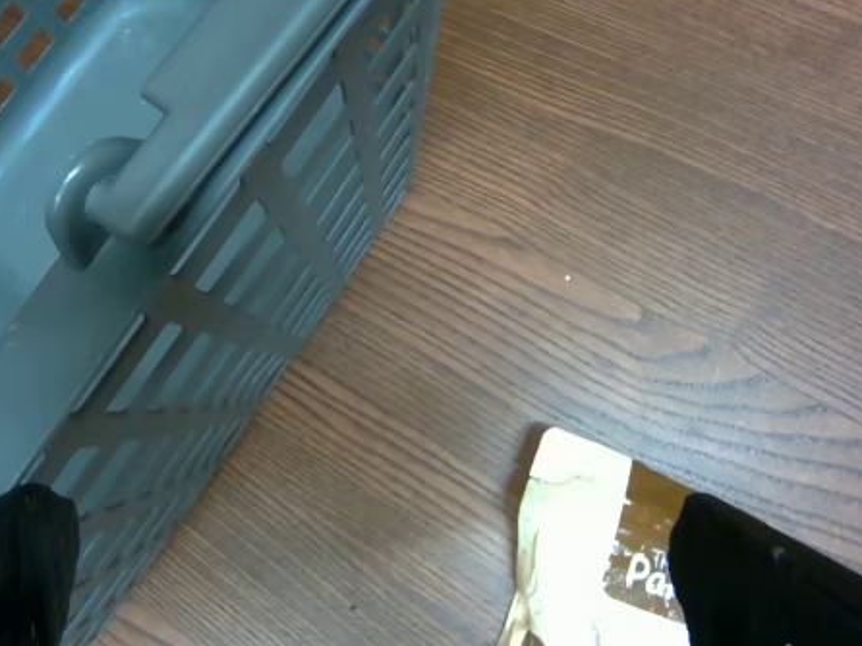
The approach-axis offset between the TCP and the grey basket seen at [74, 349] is 2.9 cm.
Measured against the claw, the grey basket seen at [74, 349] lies left.
